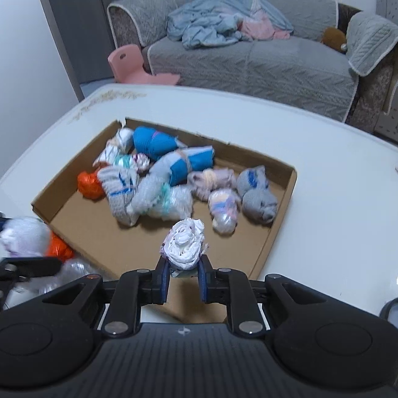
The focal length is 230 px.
How far is pixel (187, 213) away from pixel (185, 247) in cm?
12.9 cm
Depth of pixel (107, 172) from the viewer in cm?
26.1 cm
What's the distance from my viewpoint to pixel (90, 307) in cm?
6.8 cm
is pixel (261, 363) nearer to camera compared to pixel (187, 213)
Reply YES or NO.
YES
how about pixel (347, 328), is it farther than 2 cm from the camera
Reply YES or NO.
YES
Please determine how far apart pixel (90, 307) and pixel (229, 261) are. Answer in cm.
18.2 cm
Estimate how far pixel (347, 328) lies from pixel (107, 172) in the physical scene. Answer in cm.
27.3 cm
Distance of pixel (229, 261) from the lens in cm?
23.3 cm
